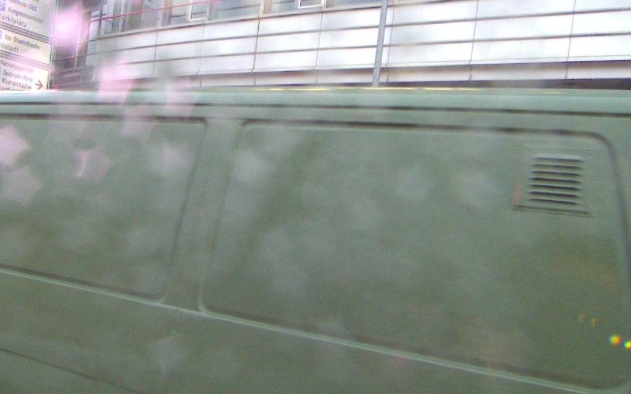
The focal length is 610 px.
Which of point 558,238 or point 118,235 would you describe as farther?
point 118,235

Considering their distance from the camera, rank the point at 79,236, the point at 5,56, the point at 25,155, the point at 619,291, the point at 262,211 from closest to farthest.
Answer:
the point at 619,291, the point at 262,211, the point at 79,236, the point at 25,155, the point at 5,56

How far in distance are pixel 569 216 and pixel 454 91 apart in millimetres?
445

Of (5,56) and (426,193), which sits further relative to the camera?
(5,56)

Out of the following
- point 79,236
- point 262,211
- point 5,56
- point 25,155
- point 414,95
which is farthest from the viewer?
point 5,56

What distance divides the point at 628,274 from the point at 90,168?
55.8 inches

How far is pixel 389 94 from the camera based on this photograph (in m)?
1.62

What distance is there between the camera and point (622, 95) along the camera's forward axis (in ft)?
4.84

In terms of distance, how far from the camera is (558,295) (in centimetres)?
135

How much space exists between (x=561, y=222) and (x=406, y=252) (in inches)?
11.8

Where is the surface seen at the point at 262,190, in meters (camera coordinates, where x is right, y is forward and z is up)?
(-0.13, 1.47, 0.01)

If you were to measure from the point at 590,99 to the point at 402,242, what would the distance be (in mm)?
522

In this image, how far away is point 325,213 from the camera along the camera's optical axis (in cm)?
140

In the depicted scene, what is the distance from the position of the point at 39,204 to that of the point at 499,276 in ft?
4.63

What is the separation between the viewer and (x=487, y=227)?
4.17ft

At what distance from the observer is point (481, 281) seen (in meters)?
1.40

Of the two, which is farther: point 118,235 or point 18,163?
point 18,163

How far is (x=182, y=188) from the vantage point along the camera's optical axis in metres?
1.60

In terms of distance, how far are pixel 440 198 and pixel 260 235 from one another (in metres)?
0.43

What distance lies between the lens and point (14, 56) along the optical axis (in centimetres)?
1525

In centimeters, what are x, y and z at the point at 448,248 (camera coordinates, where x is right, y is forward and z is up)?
(26, 128, -10)

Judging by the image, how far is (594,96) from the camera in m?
1.44

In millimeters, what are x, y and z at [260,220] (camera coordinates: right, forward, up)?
(-150, 1631, -61)
